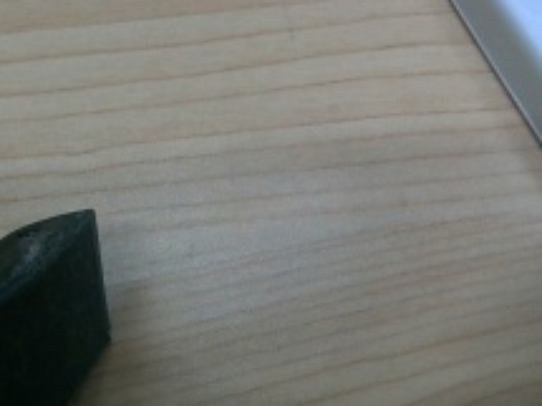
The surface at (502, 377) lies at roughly 9.1 centimeters from the camera.
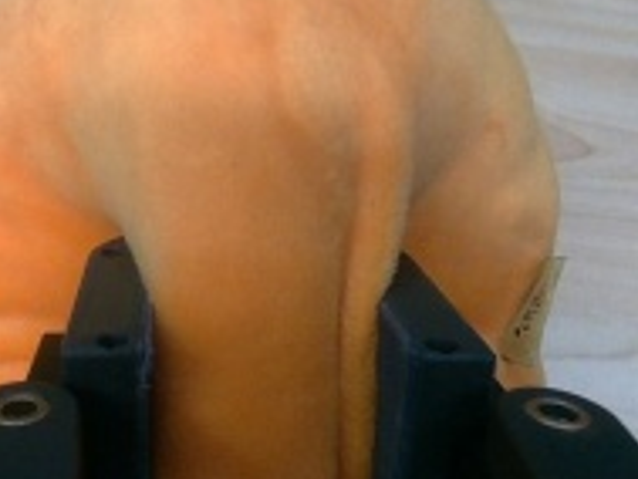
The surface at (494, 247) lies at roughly 12.4 centimeters from the camera.
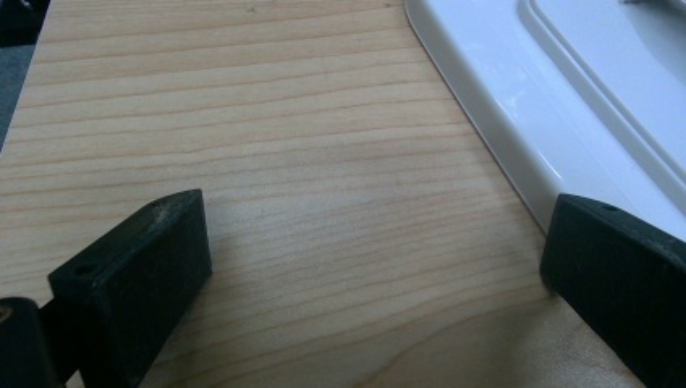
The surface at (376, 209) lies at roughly 10.6 centimeters from the camera.
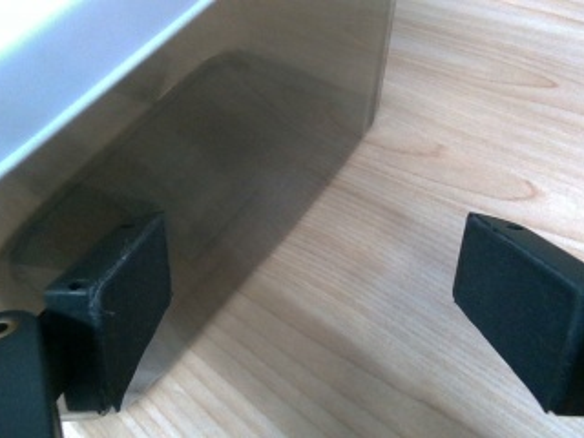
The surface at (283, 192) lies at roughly 16.2 centimeters from the camera.
